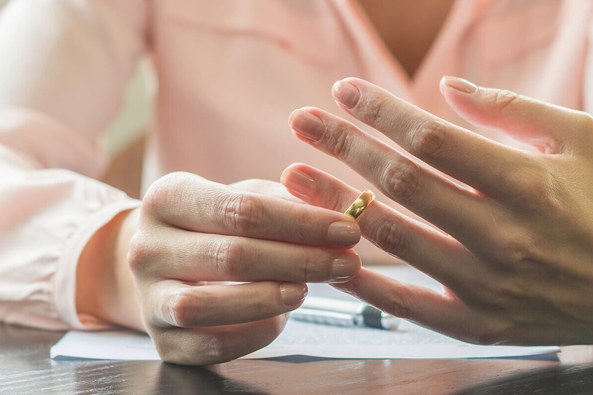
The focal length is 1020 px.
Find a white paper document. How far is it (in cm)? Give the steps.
Position in the image: (309, 339)
Opposite edges: (51, 347), (556, 347)
Size in pixels = 556 - 51 = 505 px
Real size ≈ 23.6 cm
Depth = focal length · real size / size in pixels = 1020 · 23.6 / 505 = 47.7 cm
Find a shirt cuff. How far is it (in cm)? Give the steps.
Position in the image: (72, 263)
Opposite edges: (64, 323), (108, 204)
Size in pixels = √((108 - 64)² + (323 - 204)²) = 127 px
Real size ≈ 6.6 cm
Depth = focal length · real size / size in pixels = 1020 · 6.6 / 127 = 53.0 cm
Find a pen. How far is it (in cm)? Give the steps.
Position in the image: (343, 313)
Opposite edges: (291, 312), (400, 320)
Size in pixels = √((400 - 291)² + (320 - 312)²) = 109 px
Real size ≈ 5.6 cm
Depth = focal length · real size / size in pixels = 1020 · 5.6 / 109 = 52.4 cm
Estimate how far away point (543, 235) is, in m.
0.419
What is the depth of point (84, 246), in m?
0.526
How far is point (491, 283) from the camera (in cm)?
42.8
